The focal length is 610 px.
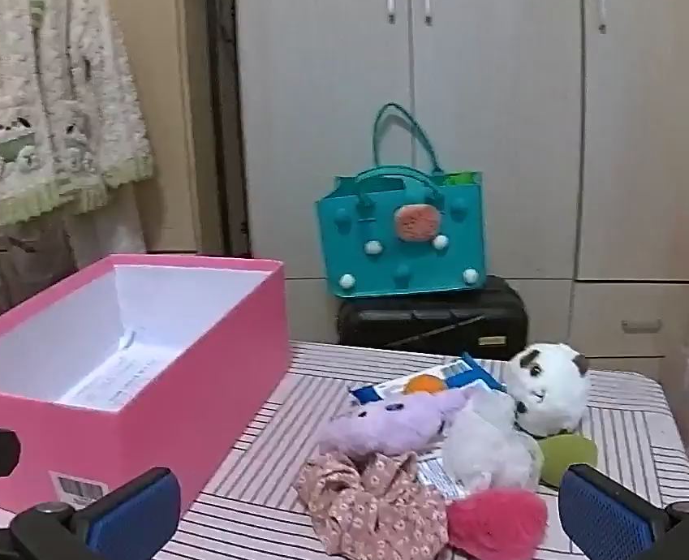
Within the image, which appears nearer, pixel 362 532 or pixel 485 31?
pixel 362 532

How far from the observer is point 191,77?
50.99 inches

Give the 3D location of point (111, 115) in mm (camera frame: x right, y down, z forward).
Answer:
(-484, -349, 1168)

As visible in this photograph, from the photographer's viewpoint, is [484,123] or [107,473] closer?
[107,473]

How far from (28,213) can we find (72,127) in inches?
8.63

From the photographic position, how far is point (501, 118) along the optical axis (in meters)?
1.137

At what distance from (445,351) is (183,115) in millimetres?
776

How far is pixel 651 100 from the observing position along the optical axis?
42.71 inches

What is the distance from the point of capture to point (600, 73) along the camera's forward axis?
1084mm

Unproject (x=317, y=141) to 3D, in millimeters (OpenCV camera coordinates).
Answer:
(-54, -276, 1187)

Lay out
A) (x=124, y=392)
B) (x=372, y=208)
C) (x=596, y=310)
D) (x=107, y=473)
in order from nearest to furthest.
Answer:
(x=107, y=473) → (x=124, y=392) → (x=372, y=208) → (x=596, y=310)

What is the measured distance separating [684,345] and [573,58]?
0.670m

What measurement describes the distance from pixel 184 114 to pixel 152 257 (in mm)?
808

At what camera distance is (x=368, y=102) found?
3.789 ft

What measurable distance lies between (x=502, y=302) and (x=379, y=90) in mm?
472

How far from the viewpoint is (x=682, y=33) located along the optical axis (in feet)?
3.380

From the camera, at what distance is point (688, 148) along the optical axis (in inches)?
43.49

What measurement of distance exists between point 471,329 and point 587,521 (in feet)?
3.108

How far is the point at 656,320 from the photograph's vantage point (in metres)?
1.233

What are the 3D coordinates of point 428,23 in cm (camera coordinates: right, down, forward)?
(15.8, -50.1, 109.4)

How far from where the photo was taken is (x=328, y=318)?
4.269 feet

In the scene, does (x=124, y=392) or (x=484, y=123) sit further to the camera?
(x=484, y=123)

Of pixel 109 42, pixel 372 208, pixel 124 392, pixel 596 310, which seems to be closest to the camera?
pixel 124 392
